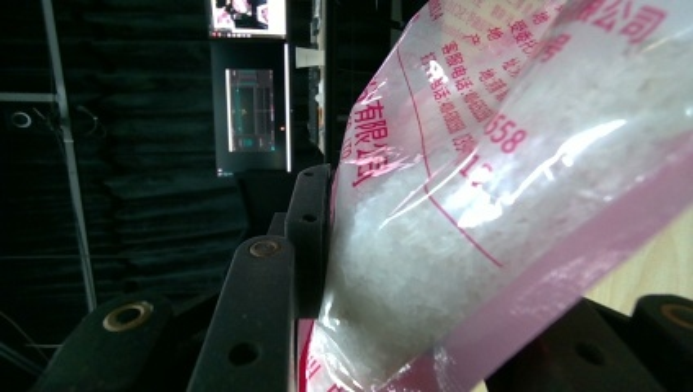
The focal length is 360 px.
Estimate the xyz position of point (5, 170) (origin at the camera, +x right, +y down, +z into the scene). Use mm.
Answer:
(-1907, -144, 1974)

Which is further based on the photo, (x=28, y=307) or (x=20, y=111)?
(x=28, y=307)

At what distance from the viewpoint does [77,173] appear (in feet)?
6.489

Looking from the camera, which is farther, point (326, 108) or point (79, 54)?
point (79, 54)

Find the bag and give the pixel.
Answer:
[456,203]

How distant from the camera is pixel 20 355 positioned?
2111mm

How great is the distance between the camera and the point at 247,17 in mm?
1564

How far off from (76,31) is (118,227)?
1.068 m

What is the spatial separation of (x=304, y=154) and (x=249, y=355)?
5.274 feet

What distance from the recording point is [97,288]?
2117 mm

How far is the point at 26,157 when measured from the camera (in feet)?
6.432

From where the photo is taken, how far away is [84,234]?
204.7 cm

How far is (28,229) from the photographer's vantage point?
2047 mm

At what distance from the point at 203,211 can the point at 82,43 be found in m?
1.073

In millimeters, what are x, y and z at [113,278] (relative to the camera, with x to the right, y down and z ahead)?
(-1392, 492, 2106)

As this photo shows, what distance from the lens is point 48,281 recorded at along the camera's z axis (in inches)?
83.45

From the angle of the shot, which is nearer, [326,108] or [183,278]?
[326,108]

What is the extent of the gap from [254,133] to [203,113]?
48.4 centimetres
